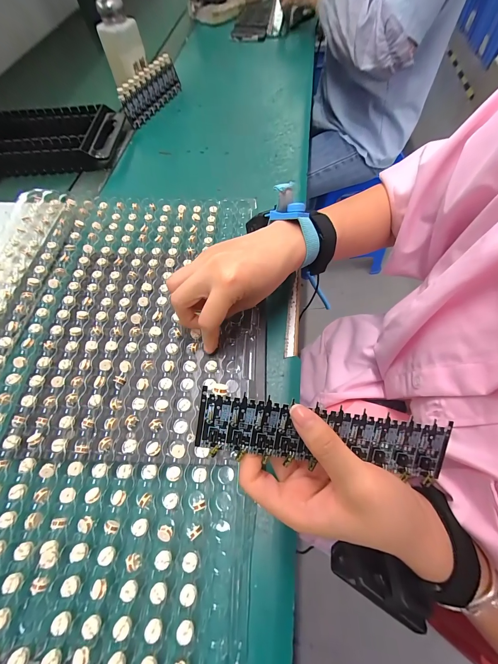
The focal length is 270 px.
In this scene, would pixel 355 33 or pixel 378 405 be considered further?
pixel 355 33

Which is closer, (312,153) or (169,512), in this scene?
(169,512)

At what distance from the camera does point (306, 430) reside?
16.0 cm

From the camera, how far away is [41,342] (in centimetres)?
26.5

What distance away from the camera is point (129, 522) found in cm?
19.7

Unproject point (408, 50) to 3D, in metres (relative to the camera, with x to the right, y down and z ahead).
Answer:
(0.319, -0.562, 0.531)

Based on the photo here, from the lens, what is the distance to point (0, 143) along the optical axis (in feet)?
1.363

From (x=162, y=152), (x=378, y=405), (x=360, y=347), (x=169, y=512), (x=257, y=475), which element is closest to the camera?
(x=257, y=475)

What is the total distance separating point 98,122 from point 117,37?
0.127 metres

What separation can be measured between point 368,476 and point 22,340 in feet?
1.055

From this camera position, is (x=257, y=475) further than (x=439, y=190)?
No

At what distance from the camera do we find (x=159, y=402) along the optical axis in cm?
23.7

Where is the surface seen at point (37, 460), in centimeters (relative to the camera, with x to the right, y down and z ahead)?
(-17.4, 10.6, 21.8)

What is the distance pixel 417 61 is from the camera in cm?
60.6

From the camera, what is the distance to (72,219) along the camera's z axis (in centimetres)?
32.8

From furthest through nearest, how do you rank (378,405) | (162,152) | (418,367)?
1. (162,152)
2. (378,405)
3. (418,367)

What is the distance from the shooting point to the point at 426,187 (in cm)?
24.9

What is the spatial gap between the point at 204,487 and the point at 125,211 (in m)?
0.333

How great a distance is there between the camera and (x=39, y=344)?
0.865ft

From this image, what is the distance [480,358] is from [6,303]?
0.429 metres

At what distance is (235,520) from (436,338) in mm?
219

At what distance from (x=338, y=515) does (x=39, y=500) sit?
8.67 inches

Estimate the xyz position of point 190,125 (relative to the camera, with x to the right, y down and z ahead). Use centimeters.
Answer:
(-10.3, -36.5, 47.1)
